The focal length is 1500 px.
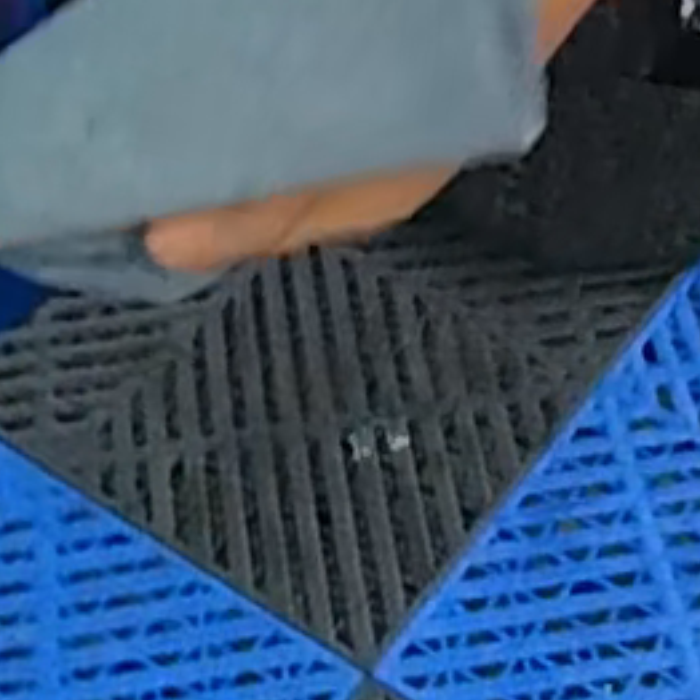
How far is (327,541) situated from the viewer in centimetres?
70.9

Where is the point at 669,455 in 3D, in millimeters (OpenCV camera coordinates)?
(156, 52, 725)

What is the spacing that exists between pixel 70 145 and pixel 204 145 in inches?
1.37

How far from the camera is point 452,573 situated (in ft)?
2.272

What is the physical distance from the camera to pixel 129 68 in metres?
0.376

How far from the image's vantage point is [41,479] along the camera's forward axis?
0.744 metres

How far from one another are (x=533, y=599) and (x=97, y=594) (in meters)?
0.202

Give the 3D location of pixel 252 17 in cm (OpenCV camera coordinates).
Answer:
(-2.3, -8.0, 36.5)

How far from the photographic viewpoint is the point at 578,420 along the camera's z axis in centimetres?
74.1

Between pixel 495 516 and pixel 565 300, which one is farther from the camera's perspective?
pixel 565 300

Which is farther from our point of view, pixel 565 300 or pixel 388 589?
pixel 565 300

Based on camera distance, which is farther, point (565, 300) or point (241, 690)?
point (565, 300)

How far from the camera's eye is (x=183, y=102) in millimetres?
374

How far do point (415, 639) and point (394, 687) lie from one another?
25 mm

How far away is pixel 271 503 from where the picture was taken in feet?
2.379

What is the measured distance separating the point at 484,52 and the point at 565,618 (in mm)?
378

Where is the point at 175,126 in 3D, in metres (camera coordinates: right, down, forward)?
(-0.043, -0.055, 0.376)

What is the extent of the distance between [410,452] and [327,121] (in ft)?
1.259

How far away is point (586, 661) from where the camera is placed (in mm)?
662

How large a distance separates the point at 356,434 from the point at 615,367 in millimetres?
137

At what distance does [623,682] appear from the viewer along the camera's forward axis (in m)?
0.655
